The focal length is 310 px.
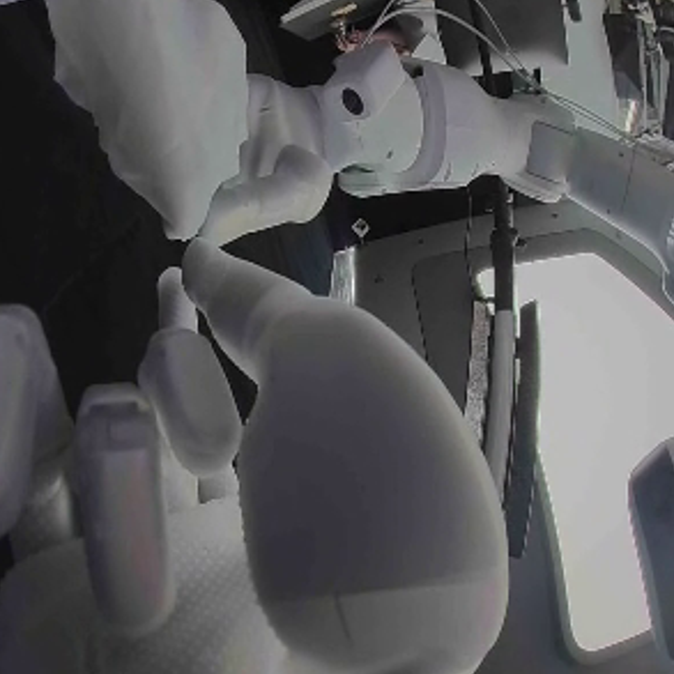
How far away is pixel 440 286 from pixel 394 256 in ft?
2.008

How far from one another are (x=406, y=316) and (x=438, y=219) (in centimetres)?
105.9

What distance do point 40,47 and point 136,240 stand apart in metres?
0.484

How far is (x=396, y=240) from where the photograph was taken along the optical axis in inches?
117.26

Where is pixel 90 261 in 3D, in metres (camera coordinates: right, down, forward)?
(-0.542, -0.149, 0.542)

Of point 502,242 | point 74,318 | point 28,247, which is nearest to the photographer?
point 28,247

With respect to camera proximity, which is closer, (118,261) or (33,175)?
(33,175)

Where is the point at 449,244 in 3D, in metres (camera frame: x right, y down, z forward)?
(0.983, -0.622, 2.618)

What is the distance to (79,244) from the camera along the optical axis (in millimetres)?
509

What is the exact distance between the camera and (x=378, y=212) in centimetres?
298.1

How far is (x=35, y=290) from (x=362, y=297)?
93.01 inches

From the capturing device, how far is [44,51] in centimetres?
37.6

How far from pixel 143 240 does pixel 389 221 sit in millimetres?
2609

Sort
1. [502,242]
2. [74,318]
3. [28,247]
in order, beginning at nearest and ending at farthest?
[28,247] → [74,318] → [502,242]

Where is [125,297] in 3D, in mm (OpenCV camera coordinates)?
(-514, -85, 643)

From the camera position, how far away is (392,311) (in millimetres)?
2379

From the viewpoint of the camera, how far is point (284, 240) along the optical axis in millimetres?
1841

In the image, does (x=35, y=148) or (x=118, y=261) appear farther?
(x=118, y=261)

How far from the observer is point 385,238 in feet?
10.146

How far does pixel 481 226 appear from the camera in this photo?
2607 mm

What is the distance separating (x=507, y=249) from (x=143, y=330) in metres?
0.874

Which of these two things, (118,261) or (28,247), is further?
(118,261)

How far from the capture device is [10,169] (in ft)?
1.092
